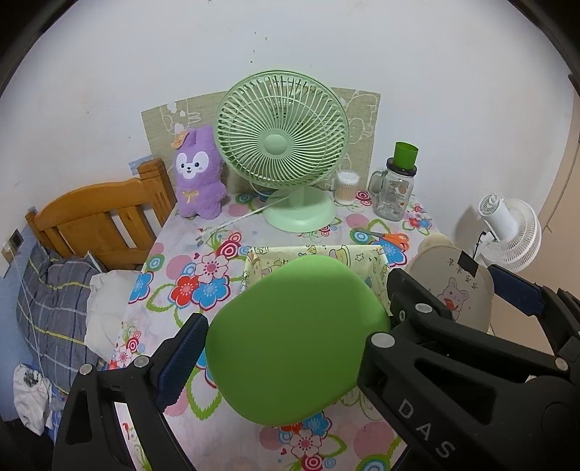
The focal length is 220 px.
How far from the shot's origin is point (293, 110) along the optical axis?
0.257m

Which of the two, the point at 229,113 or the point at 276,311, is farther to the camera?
the point at 229,113

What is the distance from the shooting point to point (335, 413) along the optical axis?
237 mm

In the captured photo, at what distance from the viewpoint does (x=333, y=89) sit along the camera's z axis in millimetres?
403

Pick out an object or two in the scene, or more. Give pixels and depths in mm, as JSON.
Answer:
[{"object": "green lid", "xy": [297, 341], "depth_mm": 98}]

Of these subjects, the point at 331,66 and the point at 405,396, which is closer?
the point at 405,396

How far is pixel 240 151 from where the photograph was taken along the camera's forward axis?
1.055 ft

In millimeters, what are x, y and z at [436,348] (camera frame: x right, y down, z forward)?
(52, 34, 62)

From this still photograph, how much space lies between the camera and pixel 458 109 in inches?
15.61

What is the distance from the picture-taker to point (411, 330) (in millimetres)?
71

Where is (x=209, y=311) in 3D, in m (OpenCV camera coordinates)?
(-0.141, 0.098, 0.349)

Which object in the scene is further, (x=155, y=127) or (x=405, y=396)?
(x=155, y=127)

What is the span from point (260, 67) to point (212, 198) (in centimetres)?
32.9

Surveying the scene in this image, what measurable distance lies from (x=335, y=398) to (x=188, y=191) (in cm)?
50.8

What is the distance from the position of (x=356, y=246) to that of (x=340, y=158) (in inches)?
5.88

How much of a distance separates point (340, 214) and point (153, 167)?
0.497 metres

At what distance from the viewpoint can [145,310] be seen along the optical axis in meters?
0.343

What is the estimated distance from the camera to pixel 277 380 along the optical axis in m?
0.091
